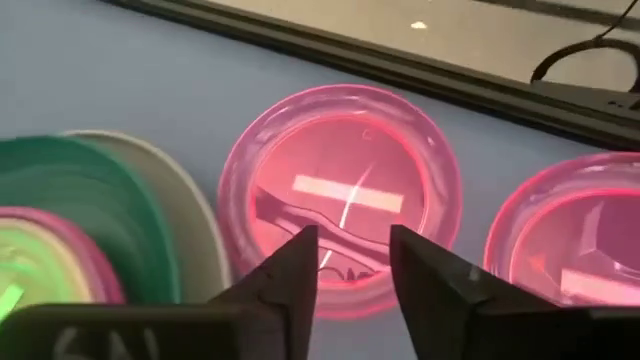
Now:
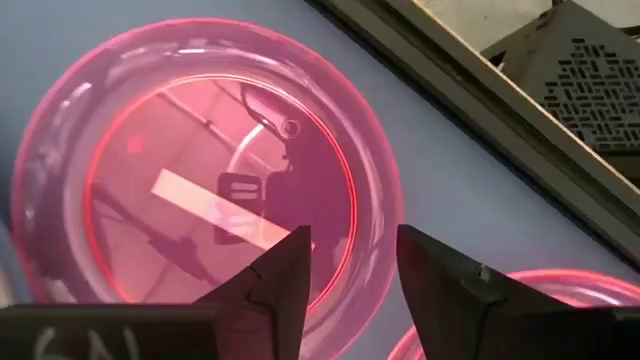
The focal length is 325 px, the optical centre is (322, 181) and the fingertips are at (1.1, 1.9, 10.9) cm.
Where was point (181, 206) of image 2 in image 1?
[311, 192]
